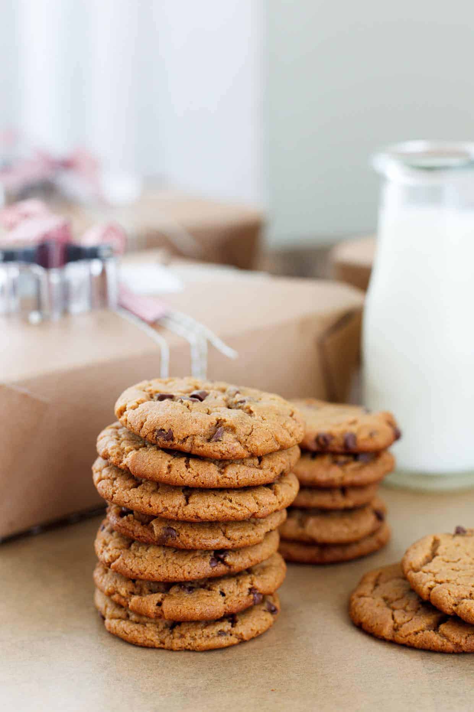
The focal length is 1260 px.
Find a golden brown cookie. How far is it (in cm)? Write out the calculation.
Position in the image: (192, 497)
Edges: (97, 488), (289, 504)
Size in pixels = sqrt((289 - 97)^2 + (504 - 488)^2) = 193 px
True size: about 7.5 cm
Depth = focal length * true size / size in pixels = 1260 * 7.5 / 193 = 49.0 cm
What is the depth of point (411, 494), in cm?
65.0
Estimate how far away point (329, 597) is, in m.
0.546
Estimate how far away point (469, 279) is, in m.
0.626
